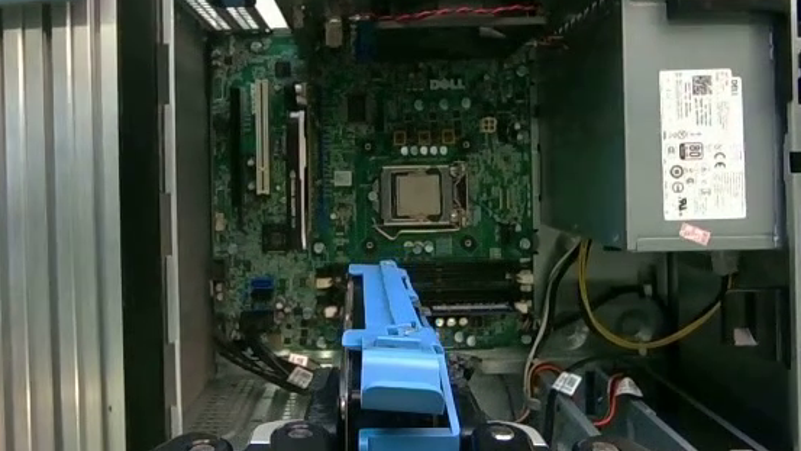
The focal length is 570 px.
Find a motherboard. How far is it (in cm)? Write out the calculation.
Position in the image: (352, 157)
Edge pixels: (215, 192), (532, 192)
Apparent span = 532 − 215 = 317 px
Real span ≈ 24.2 cm
Depth = focal length × real span / apparent span = 570 × 24.2 / 317 = 43.5 cm
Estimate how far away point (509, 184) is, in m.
0.436
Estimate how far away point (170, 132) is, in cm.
28.9
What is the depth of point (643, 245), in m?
0.294
